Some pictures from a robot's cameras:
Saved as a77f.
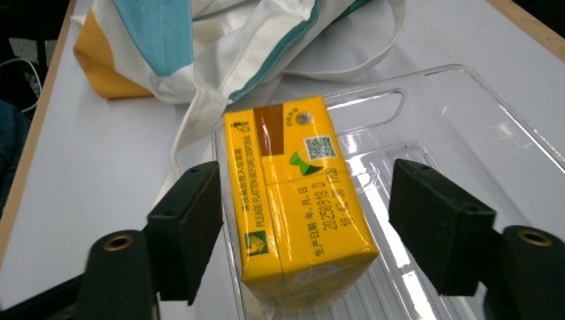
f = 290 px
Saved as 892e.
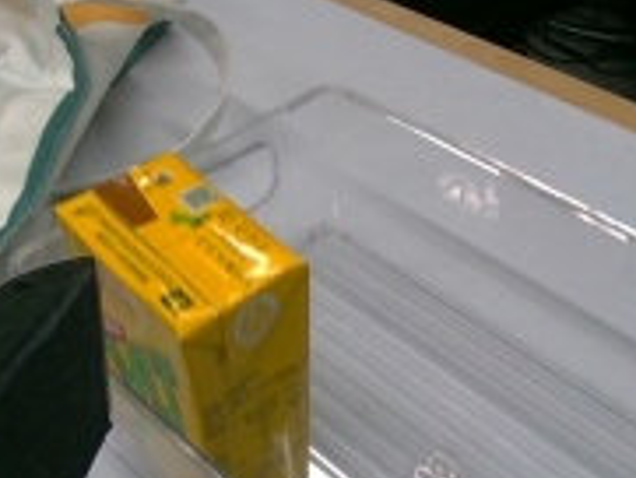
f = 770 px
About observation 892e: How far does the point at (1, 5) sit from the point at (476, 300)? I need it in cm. 30.2
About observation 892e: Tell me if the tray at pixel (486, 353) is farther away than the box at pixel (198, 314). Yes
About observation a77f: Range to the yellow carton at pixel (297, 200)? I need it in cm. 9.1
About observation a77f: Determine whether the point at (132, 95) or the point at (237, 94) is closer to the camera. point at (237, 94)
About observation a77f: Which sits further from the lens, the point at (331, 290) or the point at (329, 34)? point at (329, 34)
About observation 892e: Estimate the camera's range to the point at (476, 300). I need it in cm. 34.6
